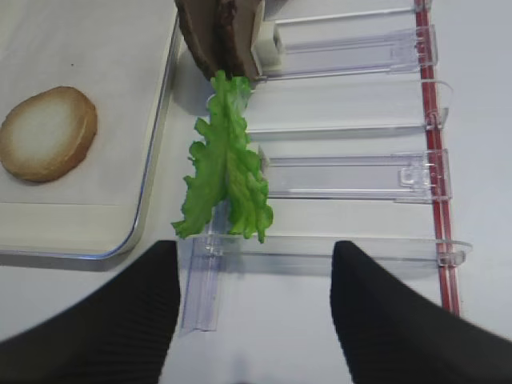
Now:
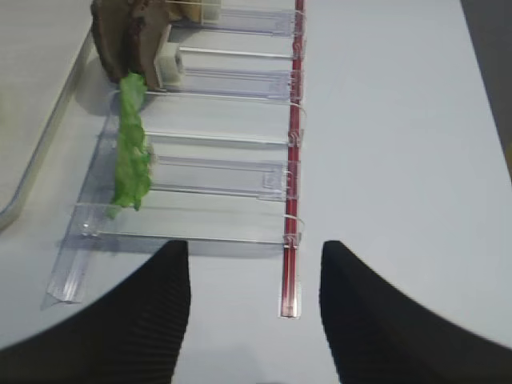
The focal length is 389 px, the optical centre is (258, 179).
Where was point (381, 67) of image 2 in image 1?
out of view
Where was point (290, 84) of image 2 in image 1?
[416, 46]
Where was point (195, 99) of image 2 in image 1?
[302, 83]
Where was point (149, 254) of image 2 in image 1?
[278, 275]
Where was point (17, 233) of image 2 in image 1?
hidden
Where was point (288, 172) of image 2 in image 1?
[430, 165]
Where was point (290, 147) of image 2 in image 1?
[428, 130]
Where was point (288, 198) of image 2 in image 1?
[435, 198]
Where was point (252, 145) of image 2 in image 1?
[378, 132]
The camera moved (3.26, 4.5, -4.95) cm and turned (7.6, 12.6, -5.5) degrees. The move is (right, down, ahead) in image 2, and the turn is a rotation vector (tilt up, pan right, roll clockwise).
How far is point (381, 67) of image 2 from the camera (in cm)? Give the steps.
Match in image 1: out of view, so can't triangulate
Depth: about 44.1 cm
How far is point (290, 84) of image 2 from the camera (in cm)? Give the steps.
Match in image 1: (416, 46)
Lens distortion: small
Without the rotation = (416, 46) rotated by (-7.6, -12.6, 5.5) degrees = (328, 118)
Parallax in x = 328 - 290 = 38 px
Pixels from centre = 328 - 258 = 70 px
Depth = (focal length * move right - pixels from centre * move ahead) / parallax = (389 * 3.26 - 70 * (-4.95)) / 38 = (1268.14 - (-346.5)) / 38 = 1614.64 / 38 = 42.5 cm
